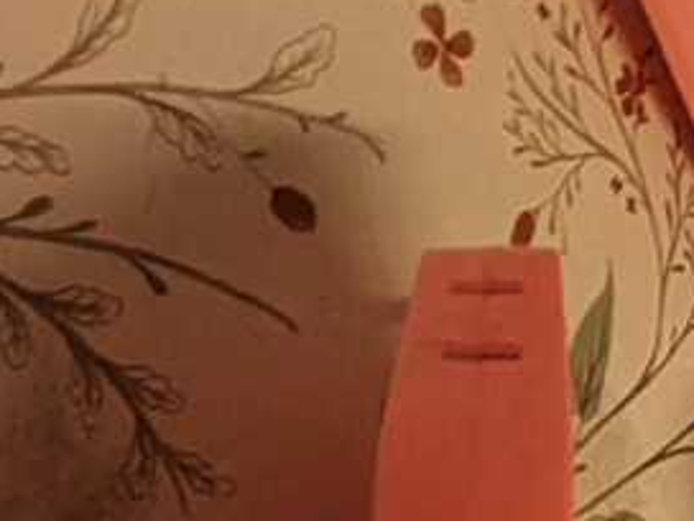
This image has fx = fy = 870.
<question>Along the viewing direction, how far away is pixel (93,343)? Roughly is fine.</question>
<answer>10 centimetres</answer>
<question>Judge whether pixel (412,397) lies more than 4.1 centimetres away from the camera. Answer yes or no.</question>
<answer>Yes</answer>
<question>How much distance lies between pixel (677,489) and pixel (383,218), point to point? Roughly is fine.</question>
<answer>10 centimetres</answer>
